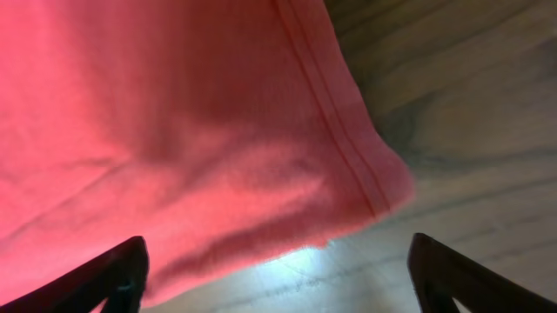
Operator: left or right for the red cloth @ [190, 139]
Robot: Left
Operator: How far off is the red cloth from whoever took this picture?
Robot: 13.7 cm
Operator: To point directly at the red cloth, which way does the arm need to shift in the wrist camera view, upward or downward?
Robot: Up
